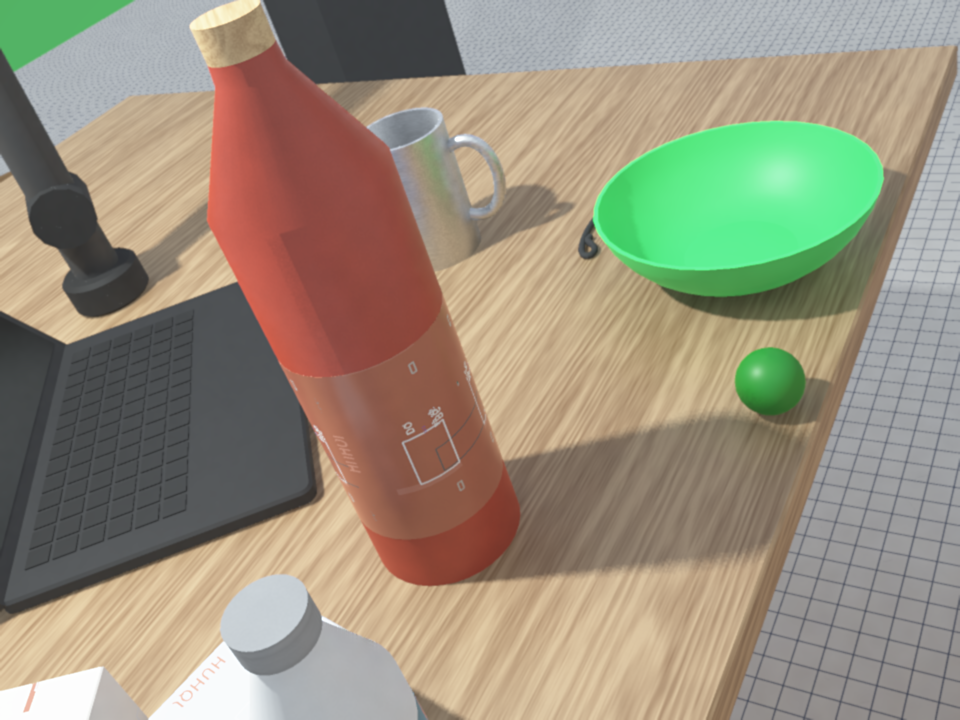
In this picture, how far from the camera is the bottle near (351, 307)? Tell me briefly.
About 0.424 m from the camera.
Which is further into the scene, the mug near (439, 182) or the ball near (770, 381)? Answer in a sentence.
The mug is more distant.
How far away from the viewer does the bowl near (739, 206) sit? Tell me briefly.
0.738 m or so.
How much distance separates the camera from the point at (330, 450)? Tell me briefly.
Roughly 0.491 m from the viewpoint.
